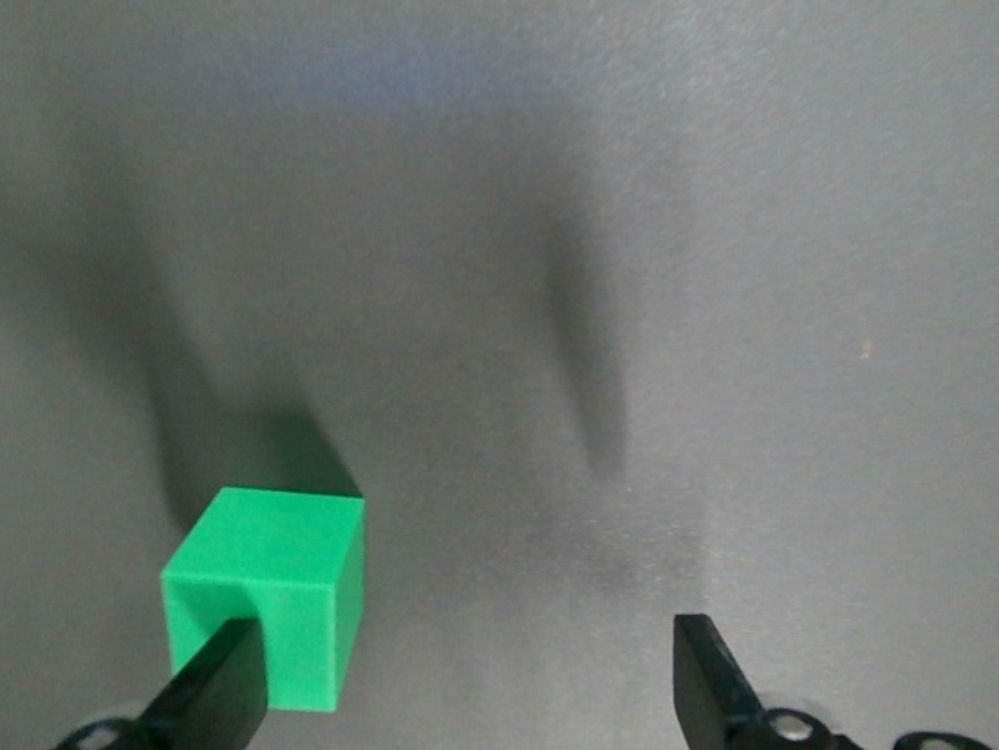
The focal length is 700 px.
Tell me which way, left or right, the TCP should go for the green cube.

left

